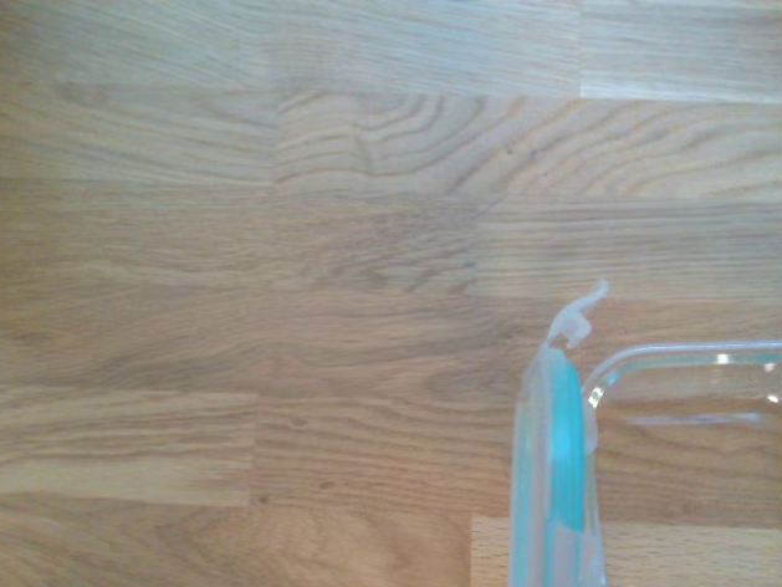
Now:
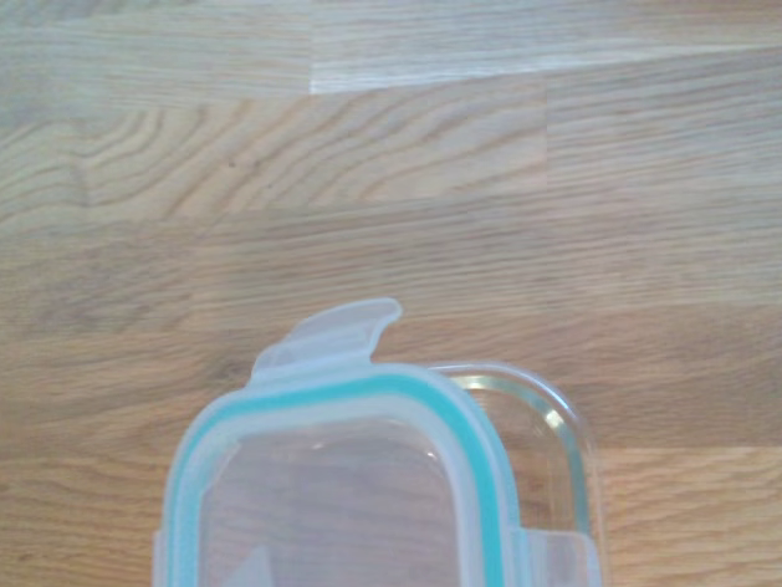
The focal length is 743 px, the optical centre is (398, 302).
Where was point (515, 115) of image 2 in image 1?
[760, 137]
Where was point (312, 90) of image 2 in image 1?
[582, 94]
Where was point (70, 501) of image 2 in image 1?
[368, 438]
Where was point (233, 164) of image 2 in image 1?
[510, 152]
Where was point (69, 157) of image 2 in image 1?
[352, 128]
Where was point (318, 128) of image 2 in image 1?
[589, 128]
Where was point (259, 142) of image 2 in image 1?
[535, 134]
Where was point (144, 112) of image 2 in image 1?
[425, 95]
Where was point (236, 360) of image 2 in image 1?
[521, 323]
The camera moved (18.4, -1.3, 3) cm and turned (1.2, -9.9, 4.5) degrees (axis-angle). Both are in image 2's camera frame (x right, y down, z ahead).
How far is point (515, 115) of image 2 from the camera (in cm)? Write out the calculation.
In image 1: (760, 137)
Lens distortion: small
Without the rotation = (760, 137) rotated by (-1.2, 9.9, -4.5) degrees = (917, 100)
Disparity in x = 917 - 515 = 402 px
Pixels from centre = 917 - 398 = 519 px
Depth = (focal length × move right - pixels from centre × move ahead) / disparity = (743 × 18.4 - 519 × 3) / 402 = (13671.2 - 1557) / 402 = 12114.2 / 402 = 30.1 cm
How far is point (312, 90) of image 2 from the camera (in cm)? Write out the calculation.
In image 1: (582, 94)
Lens distortion: small
Without the rotation = (582, 94) rotated by (-1.2, 9.9, -4.5) degrees = (706, 79)
Disparity in x = 706 - 312 = 394 px
Pixels from centre = 706 - 398 = 308 px
Depth = (focal length × move right - pixels from centre × move ahead) / disparity = (743 × 18.4 - 308 × 3) / 394 = (13671.2 - 924) / 394 = 12747.2 / 394 = 32.4 cm
